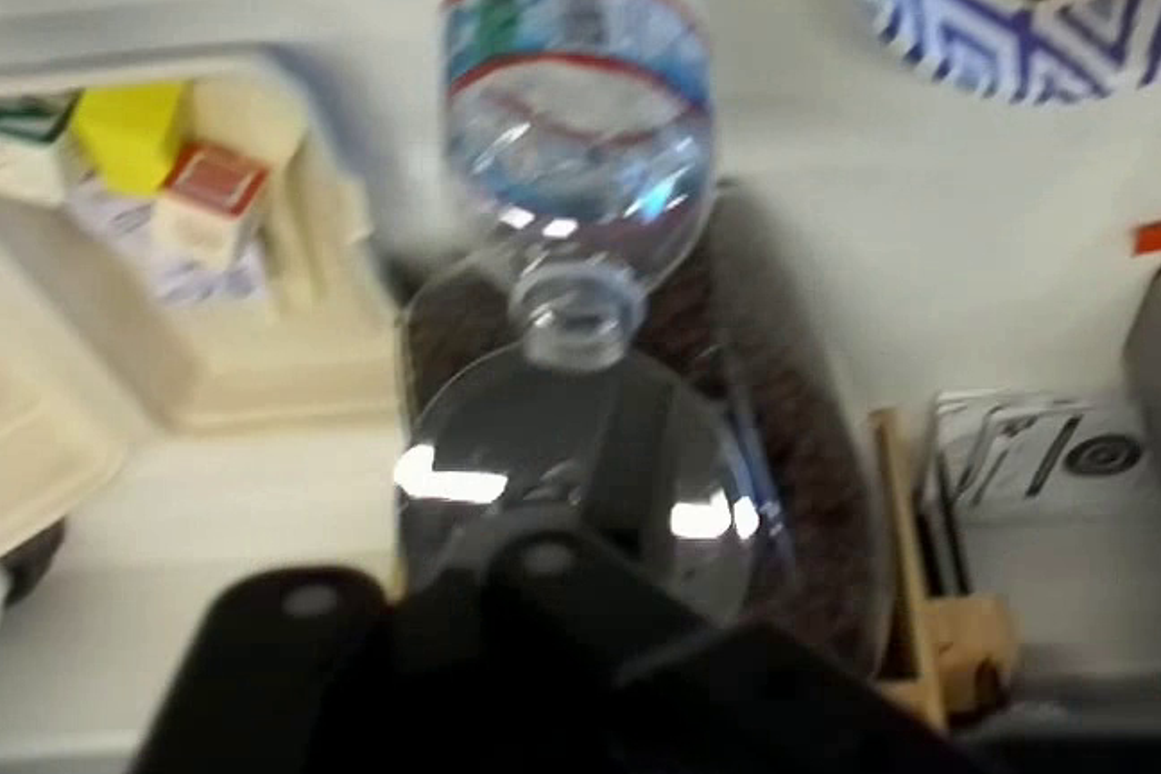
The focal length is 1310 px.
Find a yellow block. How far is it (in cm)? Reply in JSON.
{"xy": [126, 117], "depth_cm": 44.3}
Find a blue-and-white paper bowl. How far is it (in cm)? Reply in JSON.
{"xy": [1065, 49], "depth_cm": 45.7}
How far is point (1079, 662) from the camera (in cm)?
73.1
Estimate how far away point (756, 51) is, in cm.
48.0
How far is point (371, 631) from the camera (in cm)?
10.5
